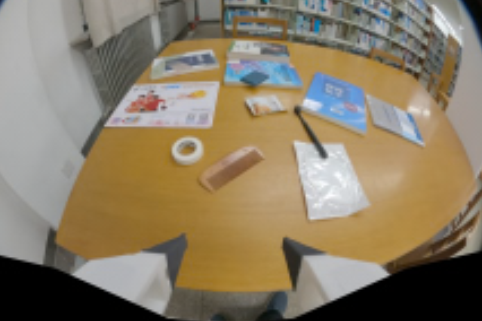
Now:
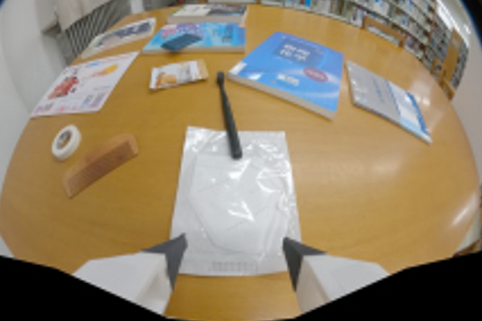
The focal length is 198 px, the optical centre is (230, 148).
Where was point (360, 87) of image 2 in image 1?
[376, 113]
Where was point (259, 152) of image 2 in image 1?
[334, 155]
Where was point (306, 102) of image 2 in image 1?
[350, 126]
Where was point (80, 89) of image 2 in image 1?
[172, 107]
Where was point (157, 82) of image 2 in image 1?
[255, 110]
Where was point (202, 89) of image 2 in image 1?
[287, 116]
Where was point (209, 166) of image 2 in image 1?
[312, 163]
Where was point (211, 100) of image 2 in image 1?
[297, 125]
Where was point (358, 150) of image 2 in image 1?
[380, 153]
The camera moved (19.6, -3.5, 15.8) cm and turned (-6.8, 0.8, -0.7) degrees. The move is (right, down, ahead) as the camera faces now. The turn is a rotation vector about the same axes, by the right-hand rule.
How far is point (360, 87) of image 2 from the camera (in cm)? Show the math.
Same point in image 1: (376, 113)
Lens distortion: too large to triangulate
Depth ≈ 35.7 cm
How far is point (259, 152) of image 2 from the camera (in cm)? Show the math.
Same point in image 1: (334, 155)
Lens distortion: too large to triangulate
Depth ≈ 25.8 cm
